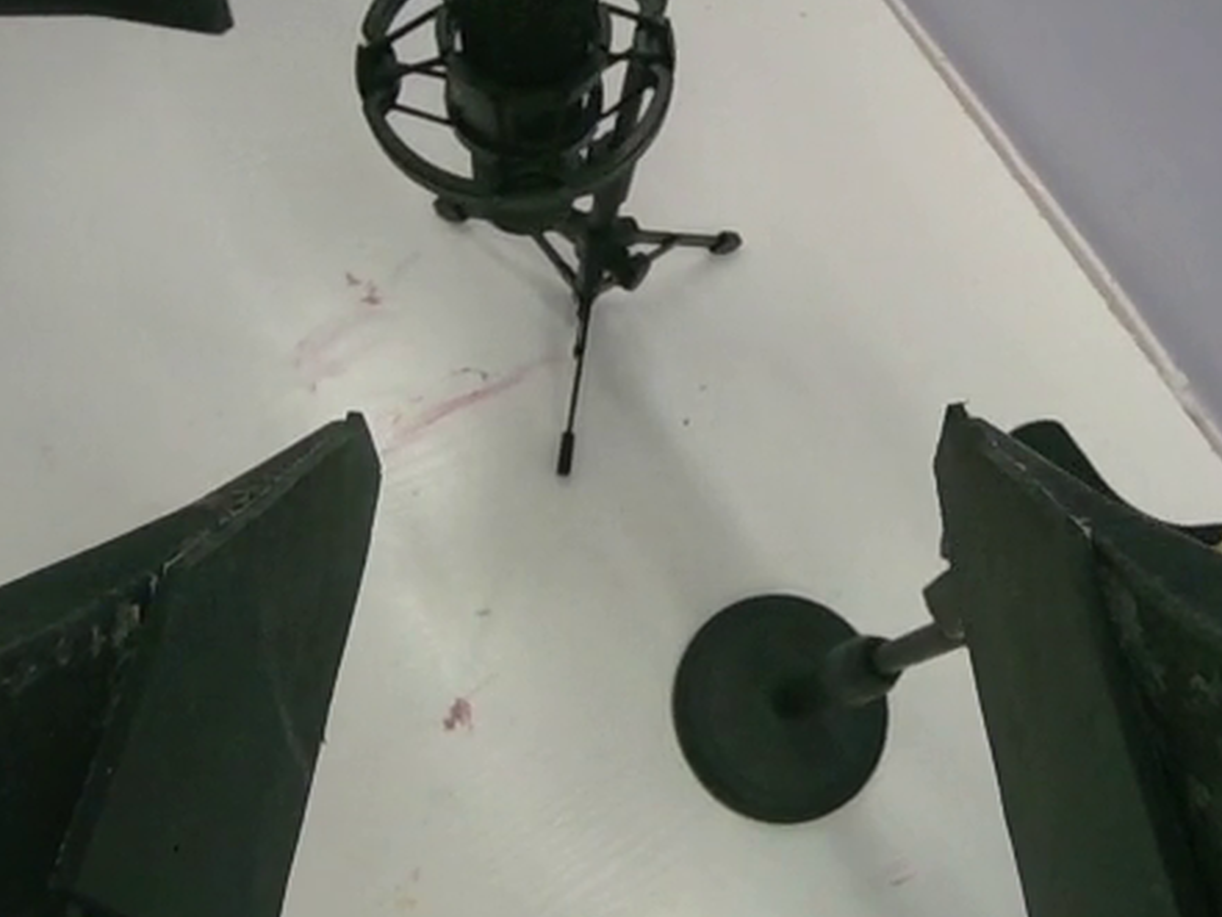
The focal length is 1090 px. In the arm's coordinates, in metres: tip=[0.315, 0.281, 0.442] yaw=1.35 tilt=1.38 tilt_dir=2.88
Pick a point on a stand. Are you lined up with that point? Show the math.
Stand: at (591, 245)
Going straight down, the gripper lands at: (492, 764)
Offset right in the image ≈ 0.026 m
Offset up in the image ≈ 0.239 m
Image right, in the arm's axes = (cos(yaw), sin(yaw)) = (cos(1.35), sin(1.35)) = (0.219, 0.976)
Image up, in the arm's axes = (-sin(yaw), cos(yaw)) = (-0.976, 0.219)
Move = offset right · image right + offset up · image up = 0.026 · (0.219, 0.976) + 0.239 · (-0.976, 0.219) = (-0.228, 0.078) m
New position = tip + move = (0.315, 0.281) + (-0.228, 0.078) = (0.087, 0.359) m
Distance to move = √((-0.228)² + 0.078²) = 0.241 m
Lined up (within 0.02 m)? 0.241 ≥ 0.02, so no
